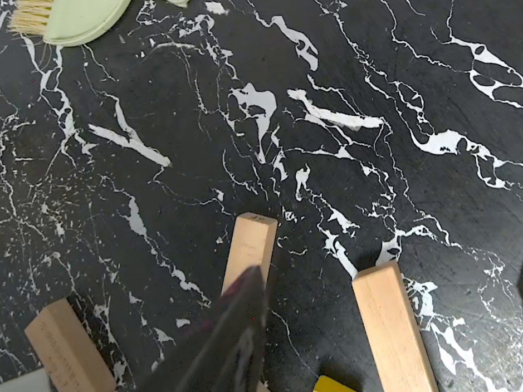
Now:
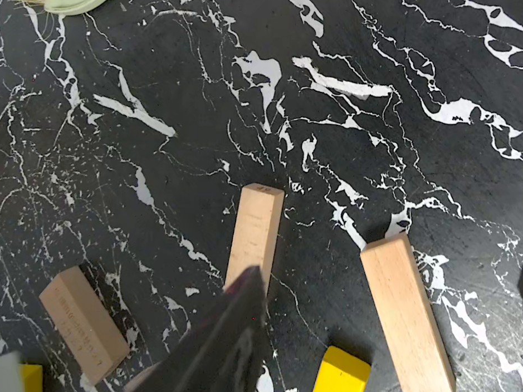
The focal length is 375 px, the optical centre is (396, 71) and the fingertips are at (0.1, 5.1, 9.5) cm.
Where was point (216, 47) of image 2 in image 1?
[213, 79]
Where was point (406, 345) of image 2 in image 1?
[396, 372]
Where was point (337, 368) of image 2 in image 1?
out of view
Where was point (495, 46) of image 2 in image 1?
[479, 81]
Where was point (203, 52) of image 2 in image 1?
[200, 84]
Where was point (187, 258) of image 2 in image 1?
[179, 288]
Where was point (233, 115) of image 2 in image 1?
[228, 145]
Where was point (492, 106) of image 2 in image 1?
[477, 137]
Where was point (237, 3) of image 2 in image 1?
[235, 37]
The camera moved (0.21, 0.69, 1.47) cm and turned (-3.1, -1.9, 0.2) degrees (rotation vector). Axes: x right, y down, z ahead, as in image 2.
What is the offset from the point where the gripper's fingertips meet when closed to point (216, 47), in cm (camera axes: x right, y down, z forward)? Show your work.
In image 1: (213, 79)
Lens distortion: small
Corrected for the turn = (213, 79) rotated by (3.1, 1.9, -0.2) degrees = (228, 59)
Shift in x = 228 − 216 = 12 px
Pixels from centre = 228 − 396 = -168 px
Depth = (focal length × move right − pixels from centre × move ahead) ÷ shift = (375 × 0.21 − (-168) × 1.47) ÷ 12 = (78.75 − (-246.96)) ÷ 12 = 325.71 ÷ 12 = 27.1 cm
Right of the camera ≈ -13.0 cm
Down from the camera ≈ -1.6 cm
From the fingertips = (right, down, depth) − fingertips = (-13.0, -1.6, 27.1) − (0.1, 5.1, 9.5) = (-13.1, -6.7, 17.6) cm
If I closed now, would that point be between the fingertips? no
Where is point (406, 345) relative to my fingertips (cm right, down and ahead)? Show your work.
In image 1: (396, 372)
Lens distortion: small
Corrected for the turn = (396, 372) rotated by (3.1, 1.9, -0.2) degrees = (409, 340)
Shift in y = 340 − 345 = -5 px, too small to triangulate
Estimated depth ≈ 22.3 cm
Right of the camera ≈ 0.6 cm
Down from the camera ≈ 15.2 cm
From the fingertips = (right, down, depth) − fingertips = (0.6, 15.2, 22.3) − (0.1, 5.1, 9.5) = (0.5, 10.1, 12.8) cm
If I closed now, would that point be between the fingertips? no
